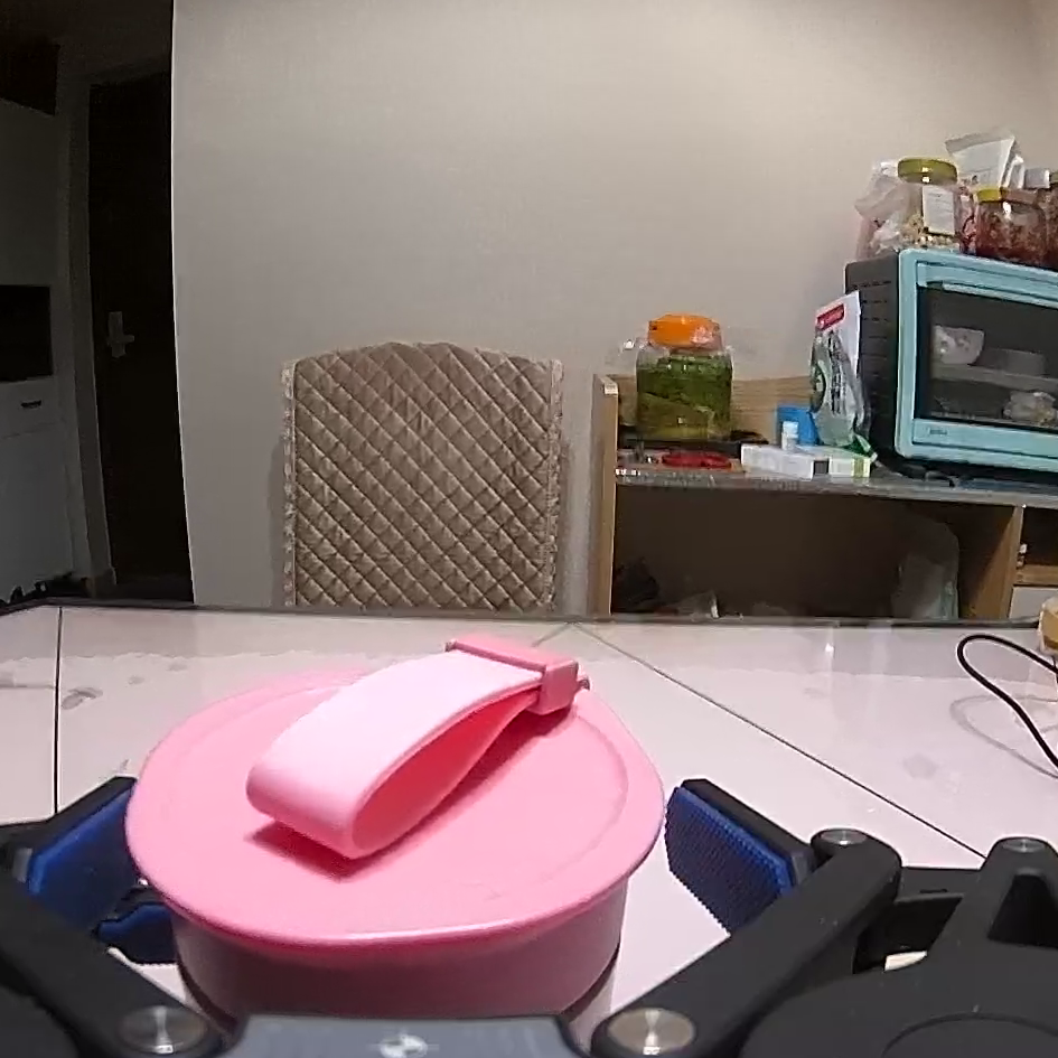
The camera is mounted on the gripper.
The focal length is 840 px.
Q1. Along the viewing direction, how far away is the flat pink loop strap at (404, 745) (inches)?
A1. It's 4.5 in away.

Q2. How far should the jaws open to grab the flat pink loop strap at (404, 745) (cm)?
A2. Something like 2.2 cm.

